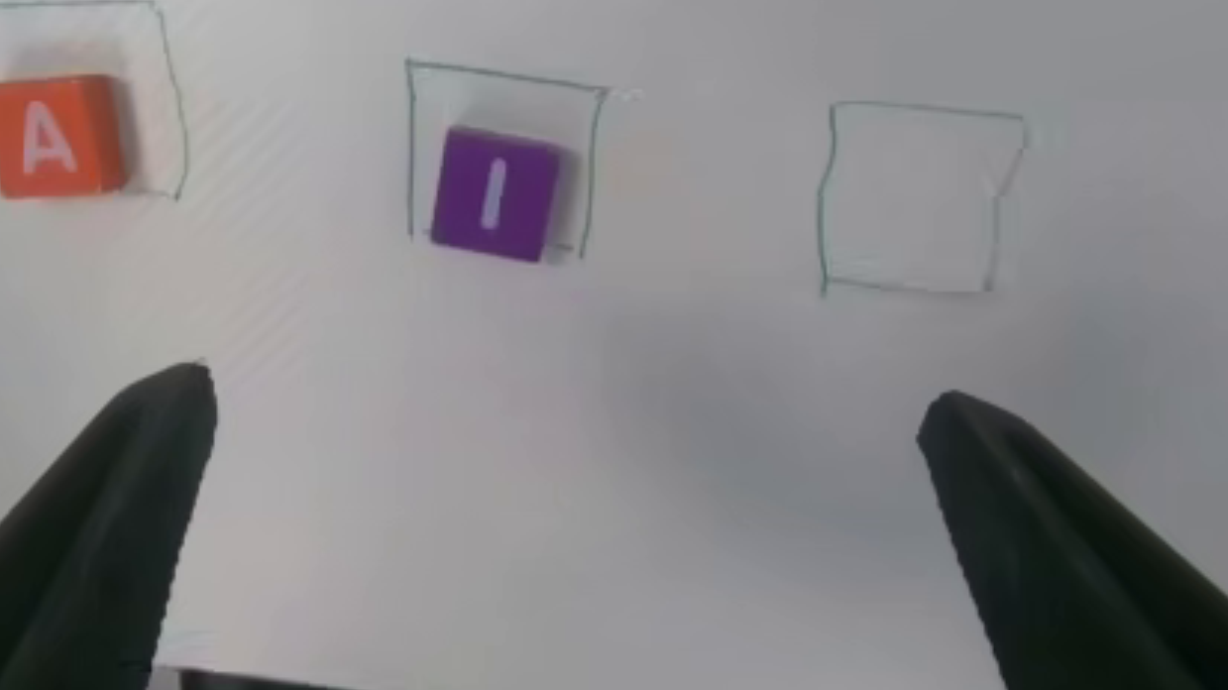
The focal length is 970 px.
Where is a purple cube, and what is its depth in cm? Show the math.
Pixel: (495, 165)
Endpoints: (486, 251), (507, 134)
Span in the image = √((507 − 486)² + (251 − 134)²) = 119 px
Physical span ≈ 3.0 cm
Distance from the camera = focal length × physical span ÷ span in the image = 970 × 3.0 ÷ 119 = 24.5 cm
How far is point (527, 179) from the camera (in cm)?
24.8
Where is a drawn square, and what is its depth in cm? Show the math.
Pixel: (926, 162)
Endpoints: (916, 289), (927, 105)
Span in the image = √((927 − 916)² + (289 − 105)²) = 184 px
Physical span ≈ 4.8 cm
Distance from the camera = focal length × physical span ÷ span in the image = 970 × 4.8 ÷ 184 = 25.3 cm
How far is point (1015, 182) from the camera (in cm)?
25.3
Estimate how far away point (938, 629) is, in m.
0.30
